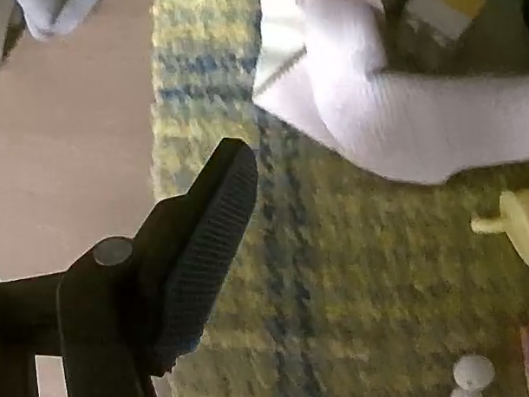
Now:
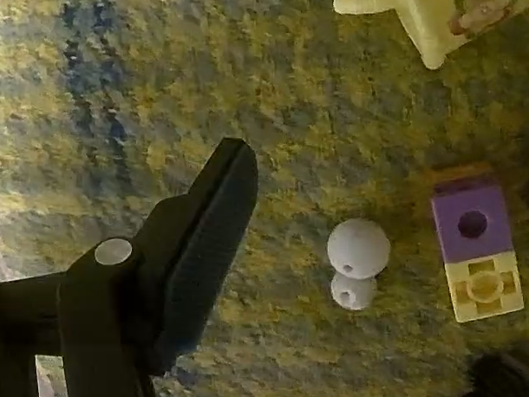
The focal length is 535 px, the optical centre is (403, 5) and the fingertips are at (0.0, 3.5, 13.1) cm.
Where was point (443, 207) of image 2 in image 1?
out of view
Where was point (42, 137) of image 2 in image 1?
[234, 293]
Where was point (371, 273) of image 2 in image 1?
[482, 386]
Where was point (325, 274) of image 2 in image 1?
[446, 389]
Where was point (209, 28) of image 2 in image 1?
[381, 232]
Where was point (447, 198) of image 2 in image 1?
out of view
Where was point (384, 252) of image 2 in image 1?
[490, 374]
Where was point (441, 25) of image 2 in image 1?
out of view
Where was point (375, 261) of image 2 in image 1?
[485, 379]
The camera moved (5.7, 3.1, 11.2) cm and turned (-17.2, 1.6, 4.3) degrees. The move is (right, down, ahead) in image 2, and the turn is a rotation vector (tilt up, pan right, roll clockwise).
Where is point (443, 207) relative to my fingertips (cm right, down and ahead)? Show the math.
In image 1: out of view, so can't triangulate
Depth ≈ 13.8 cm
Right of the camera ≈ 1.1 cm
Down from the camera ≈ 5.5 cm
From the fingertips = (right, down, depth) − fingertips = (1.1, 5.5, 13.8) − (0.0, 3.5, 13.1) = (1.1, 2.0, 0.7) cm
Would closing now pinch that exact spot? no
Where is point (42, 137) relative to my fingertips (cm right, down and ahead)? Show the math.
In image 1: (234, 293)
Lens distortion: too large to triangulate
Depth ≈ 18.1 cm
Right of the camera ≈ -15.1 cm
Down from the camera ≈ 5.5 cm
From the fingertips = (right, down, depth) − fingertips = (-15.1, 5.5, 18.1) − (0.0, 3.5, 13.1) = (-15.1, 2.0, 5.0) cm
Would closing now pinch that exact spot? no
